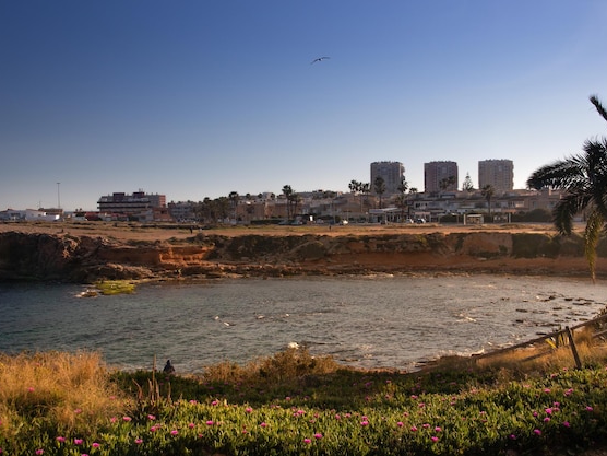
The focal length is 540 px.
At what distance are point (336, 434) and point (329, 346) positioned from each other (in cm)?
1654

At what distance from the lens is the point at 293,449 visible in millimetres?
5817

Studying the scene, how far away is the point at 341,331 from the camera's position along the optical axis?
84.1 ft

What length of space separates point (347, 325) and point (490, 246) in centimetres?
3051

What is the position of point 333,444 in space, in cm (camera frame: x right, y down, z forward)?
(33, 236, 589)

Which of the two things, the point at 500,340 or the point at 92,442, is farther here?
the point at 500,340

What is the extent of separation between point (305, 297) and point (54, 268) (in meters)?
29.3

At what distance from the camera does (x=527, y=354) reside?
14.5 meters

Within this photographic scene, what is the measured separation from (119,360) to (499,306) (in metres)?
21.7

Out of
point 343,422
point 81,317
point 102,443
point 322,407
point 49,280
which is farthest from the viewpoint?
point 49,280

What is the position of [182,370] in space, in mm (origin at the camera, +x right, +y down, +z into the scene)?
(-4147, 4887, 18685)

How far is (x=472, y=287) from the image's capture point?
4088 centimetres

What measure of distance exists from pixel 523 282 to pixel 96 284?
117ft

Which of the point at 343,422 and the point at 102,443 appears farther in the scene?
the point at 343,422

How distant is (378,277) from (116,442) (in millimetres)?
43813

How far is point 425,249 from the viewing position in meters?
54.0

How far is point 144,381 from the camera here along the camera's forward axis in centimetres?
1269

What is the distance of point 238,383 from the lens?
13.5 meters

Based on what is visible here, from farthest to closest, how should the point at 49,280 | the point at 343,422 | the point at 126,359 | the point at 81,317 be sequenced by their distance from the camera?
the point at 49,280 → the point at 81,317 → the point at 126,359 → the point at 343,422

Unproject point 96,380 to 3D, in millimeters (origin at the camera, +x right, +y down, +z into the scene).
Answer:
(-3653, 2683, 9631)

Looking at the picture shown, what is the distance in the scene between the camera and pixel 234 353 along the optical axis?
70.1 feet

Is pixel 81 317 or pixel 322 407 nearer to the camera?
pixel 322 407

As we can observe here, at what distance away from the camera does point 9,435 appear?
19.5 ft
